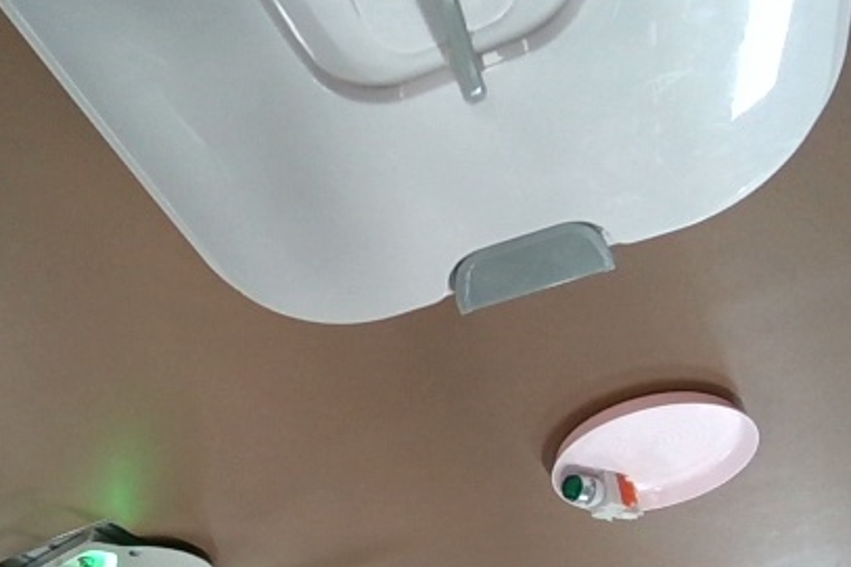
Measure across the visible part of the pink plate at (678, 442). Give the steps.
Real size ≈ 17.9 cm
Edge pixels: (553, 477), (754, 427)
Size in the image = √((754 − 553)² + (477 − 427)²) = 207 px
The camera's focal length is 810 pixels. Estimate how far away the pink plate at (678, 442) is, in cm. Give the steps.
Depth = focal length × real size / size in the image = 810 × 17.9 / 207 = 70.0 cm
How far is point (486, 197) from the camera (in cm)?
29.5
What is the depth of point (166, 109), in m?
0.259
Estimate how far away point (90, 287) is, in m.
0.525
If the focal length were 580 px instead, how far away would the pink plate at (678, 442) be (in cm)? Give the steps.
Depth = focal length × real size / size in the image = 580 × 17.9 / 207 = 50.2 cm
